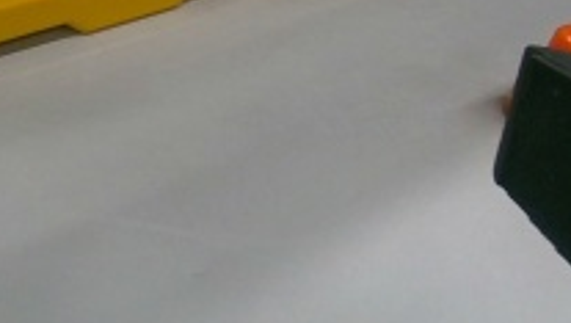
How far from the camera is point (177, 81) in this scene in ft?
0.768

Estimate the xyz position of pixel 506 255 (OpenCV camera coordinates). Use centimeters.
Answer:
(6.4, 2.7, 19.6)

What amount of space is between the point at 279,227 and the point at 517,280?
0.223 feet

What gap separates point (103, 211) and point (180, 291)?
1.44 inches

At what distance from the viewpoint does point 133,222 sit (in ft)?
0.587

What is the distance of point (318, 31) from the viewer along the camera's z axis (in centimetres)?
27.7

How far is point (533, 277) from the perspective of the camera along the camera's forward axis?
0.192m

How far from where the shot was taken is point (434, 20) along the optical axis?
0.985 ft

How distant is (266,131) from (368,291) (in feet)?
0.230

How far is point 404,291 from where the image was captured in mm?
179

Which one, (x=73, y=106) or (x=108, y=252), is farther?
(x=73, y=106)

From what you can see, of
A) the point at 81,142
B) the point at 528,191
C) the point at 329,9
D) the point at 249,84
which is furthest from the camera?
the point at 329,9

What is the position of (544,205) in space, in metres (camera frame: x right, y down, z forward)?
(0.034, 0.006, 0.089)

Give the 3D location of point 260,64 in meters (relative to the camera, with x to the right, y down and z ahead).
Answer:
(-0.011, -0.040, 0.250)

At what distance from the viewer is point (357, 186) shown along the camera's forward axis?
0.207m

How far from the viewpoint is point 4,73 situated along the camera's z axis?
22.1 cm

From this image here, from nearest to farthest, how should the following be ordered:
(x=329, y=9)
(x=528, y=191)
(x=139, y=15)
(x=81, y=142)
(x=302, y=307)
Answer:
1. (x=528, y=191)
2. (x=302, y=307)
3. (x=81, y=142)
4. (x=139, y=15)
5. (x=329, y=9)

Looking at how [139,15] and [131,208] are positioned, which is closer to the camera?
[131,208]

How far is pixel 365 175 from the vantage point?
212 mm

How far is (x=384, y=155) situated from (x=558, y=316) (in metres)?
0.069

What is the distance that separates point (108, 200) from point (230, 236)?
0.129 ft

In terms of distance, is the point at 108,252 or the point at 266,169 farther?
the point at 266,169

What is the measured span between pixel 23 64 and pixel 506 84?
19.9 centimetres
